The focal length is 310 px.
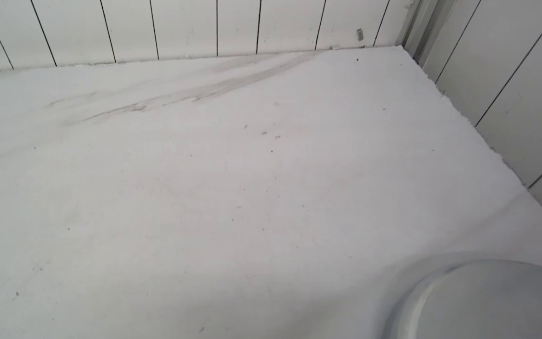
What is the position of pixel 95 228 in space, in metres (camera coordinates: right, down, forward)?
(-0.121, 0.038, 0.196)

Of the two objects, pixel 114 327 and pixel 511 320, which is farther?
pixel 511 320

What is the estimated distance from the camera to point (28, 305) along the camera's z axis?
15.4 centimetres

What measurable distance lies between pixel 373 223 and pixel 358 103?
0.14m

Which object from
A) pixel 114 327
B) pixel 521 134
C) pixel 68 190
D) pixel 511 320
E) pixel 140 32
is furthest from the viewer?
pixel 140 32

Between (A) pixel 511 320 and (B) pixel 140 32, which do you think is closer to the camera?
(A) pixel 511 320

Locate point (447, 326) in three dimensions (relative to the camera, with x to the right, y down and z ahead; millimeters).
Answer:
(84, 73, 168)

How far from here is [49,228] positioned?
190 mm

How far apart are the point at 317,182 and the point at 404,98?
0.513 ft

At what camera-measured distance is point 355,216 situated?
0.24 m

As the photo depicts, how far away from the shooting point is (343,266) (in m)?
0.21

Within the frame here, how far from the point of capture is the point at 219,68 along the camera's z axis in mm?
358

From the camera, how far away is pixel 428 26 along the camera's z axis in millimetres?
461

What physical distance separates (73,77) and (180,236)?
0.776ft

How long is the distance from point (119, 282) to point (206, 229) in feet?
0.21

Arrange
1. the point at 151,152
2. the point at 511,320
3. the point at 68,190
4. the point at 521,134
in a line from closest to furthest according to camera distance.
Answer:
the point at 511,320 < the point at 68,190 < the point at 151,152 < the point at 521,134

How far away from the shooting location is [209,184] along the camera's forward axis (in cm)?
23.8

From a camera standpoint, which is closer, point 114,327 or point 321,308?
point 114,327

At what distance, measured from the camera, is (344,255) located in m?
0.21

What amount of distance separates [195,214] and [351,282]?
10.9 centimetres

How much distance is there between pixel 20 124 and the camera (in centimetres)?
25.8

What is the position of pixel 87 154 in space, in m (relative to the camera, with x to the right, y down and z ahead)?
(-0.156, -0.012, 0.243)

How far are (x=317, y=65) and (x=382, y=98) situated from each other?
81 mm
